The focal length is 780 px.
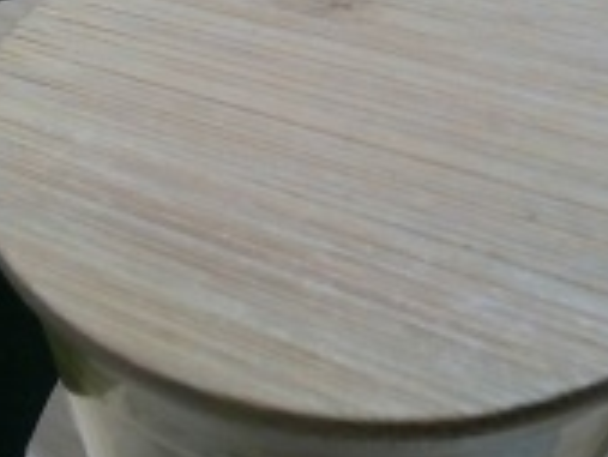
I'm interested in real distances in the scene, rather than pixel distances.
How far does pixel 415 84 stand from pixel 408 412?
2.8 centimetres

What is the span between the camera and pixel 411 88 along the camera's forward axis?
0.06 m

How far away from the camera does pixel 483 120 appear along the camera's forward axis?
2.32 inches

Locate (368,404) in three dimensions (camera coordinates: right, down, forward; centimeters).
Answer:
(0.3, 1.0, 4.4)

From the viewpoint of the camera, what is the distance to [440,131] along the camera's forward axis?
0.06 metres

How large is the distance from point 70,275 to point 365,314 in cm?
1.8

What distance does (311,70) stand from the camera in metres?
0.06

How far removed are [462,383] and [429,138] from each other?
20mm

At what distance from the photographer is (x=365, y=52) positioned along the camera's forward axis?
0.209 feet

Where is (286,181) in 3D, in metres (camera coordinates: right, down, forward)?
(-0.001, -0.003, 0.054)

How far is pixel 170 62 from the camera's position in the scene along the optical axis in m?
0.06

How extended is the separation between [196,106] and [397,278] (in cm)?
2.1

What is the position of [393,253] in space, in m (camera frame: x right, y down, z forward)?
(0.006, 0.002, 0.051)

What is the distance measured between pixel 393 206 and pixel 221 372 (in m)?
0.02

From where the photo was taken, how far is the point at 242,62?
0.204ft

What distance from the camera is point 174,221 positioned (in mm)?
52

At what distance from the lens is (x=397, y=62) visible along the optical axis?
6.3 centimetres
